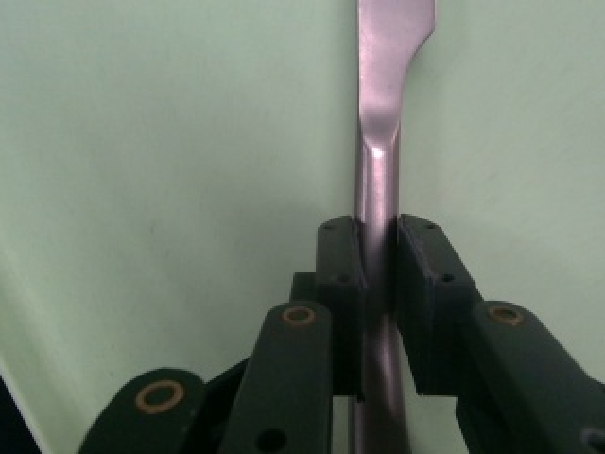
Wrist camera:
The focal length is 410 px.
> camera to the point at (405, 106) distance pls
approximately 118 millimetres
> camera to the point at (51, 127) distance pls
approximately 142 millimetres
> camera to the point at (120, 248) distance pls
approximately 136 millimetres
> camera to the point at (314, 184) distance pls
approximately 123 millimetres
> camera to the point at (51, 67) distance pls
approximately 142 millimetres
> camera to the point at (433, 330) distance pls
approximately 68 millimetres
